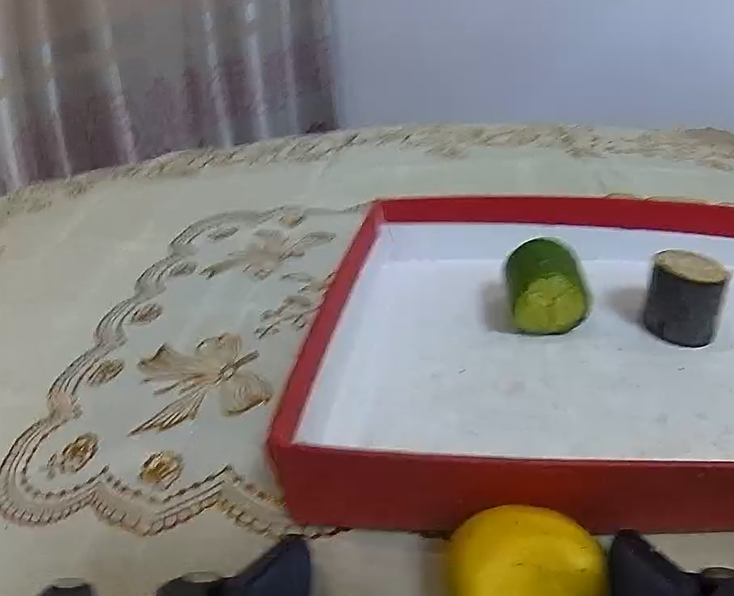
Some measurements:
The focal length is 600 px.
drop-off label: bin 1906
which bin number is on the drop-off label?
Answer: bin 1906
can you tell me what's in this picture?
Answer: a shallow red and white box holding a green stub and a dark stub sits on an embroidered tablecloth, with a yellow rounded object in front of it and a curtain behind.
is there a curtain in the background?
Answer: yes, there's a curtain at the top left.
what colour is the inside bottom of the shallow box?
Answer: white
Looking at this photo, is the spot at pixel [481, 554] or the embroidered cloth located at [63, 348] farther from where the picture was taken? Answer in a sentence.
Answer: That's the embroidered cloth located at [63, 348].
